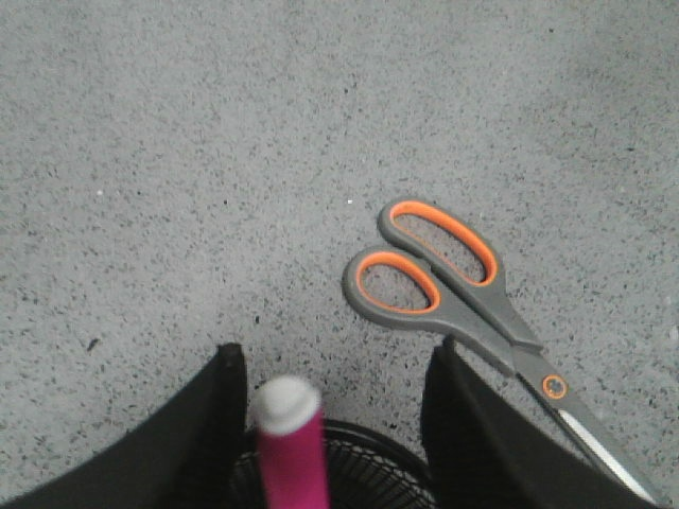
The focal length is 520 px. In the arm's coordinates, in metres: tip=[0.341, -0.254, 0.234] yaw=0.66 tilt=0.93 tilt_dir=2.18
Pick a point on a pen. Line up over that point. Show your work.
Pen: pixel (289, 446)
Spot straight below the gripper: (330, 401)
Offset right in the picture ≈ -0.009 m
Offset up in the picture ≈ -0.012 m
Picture right, in the arm's axes = (cos(yaw), sin(yaw)) = (cos(0.66), sin(0.66)) = (0.790, 0.613)
Picture up, in the arm's axes = (-sin(yaw), cos(yaw)) = (-0.613, 0.790)
Move = offset right · picture right + offset up · picture up = -0.009 · (0.790, 0.613) + (-0.012) · (-0.613, 0.790) = (0.000, -0.015) m
Goal = tip + move = (0.341, -0.254) + (0.000, -0.015) = (0.341, -0.269) m
Length of the move = √(0.000² + (-0.015)²) = 0.015 m
Lined up already (within 0.02 m)? 0.015 < 0.02, so yes
